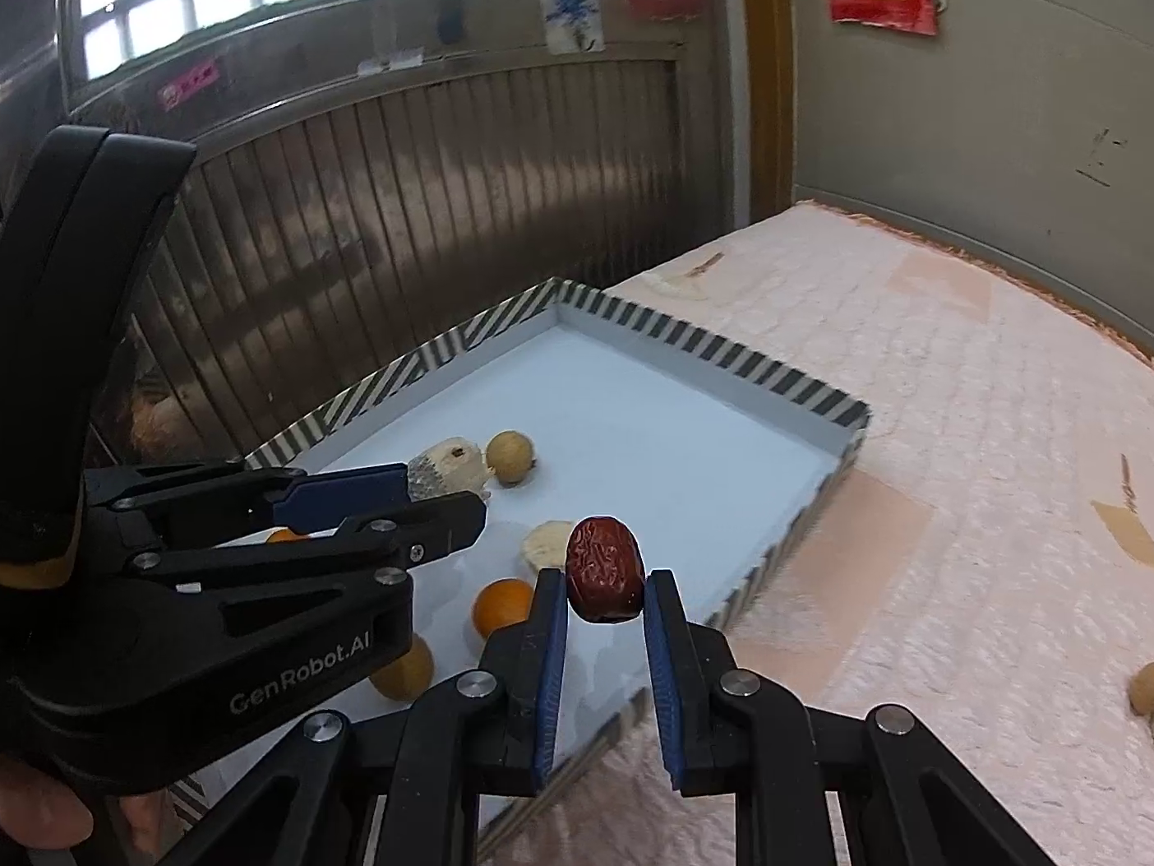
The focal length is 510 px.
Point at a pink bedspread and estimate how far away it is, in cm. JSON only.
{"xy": [967, 585], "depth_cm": 17.5}
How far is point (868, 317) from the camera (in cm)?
33.8
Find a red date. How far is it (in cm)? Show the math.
Position in the image: (607, 573)
Opposite edges: (604, 517), (604, 622)
Span in pixels = 622 - 517 = 105 px
Physical span ≈ 2.7 cm
Distance from the camera = focal length * physical span / span in pixels = 510 * 2.7 / 105 = 13.1 cm
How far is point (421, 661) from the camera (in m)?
0.163
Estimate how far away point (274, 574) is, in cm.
8.9
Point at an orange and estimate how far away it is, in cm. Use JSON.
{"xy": [501, 603], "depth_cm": 16.9}
